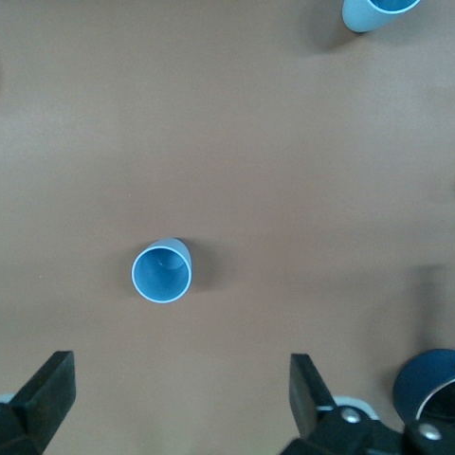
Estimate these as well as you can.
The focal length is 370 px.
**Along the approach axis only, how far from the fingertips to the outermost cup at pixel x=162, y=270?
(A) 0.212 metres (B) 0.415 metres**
(B)

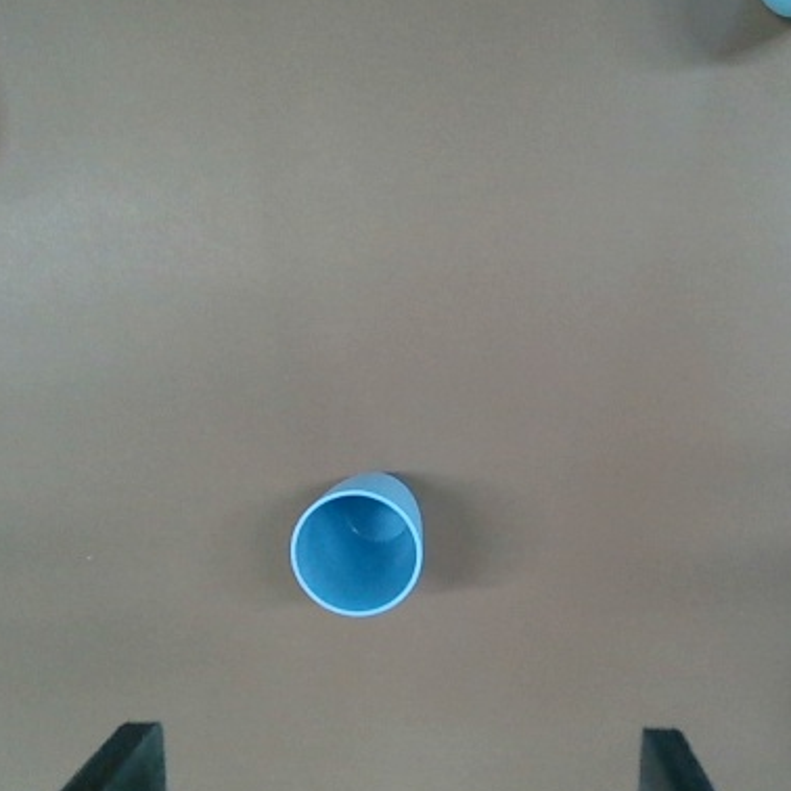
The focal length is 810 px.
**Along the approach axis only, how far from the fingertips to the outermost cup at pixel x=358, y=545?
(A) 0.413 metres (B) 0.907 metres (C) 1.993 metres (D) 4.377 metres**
(A)

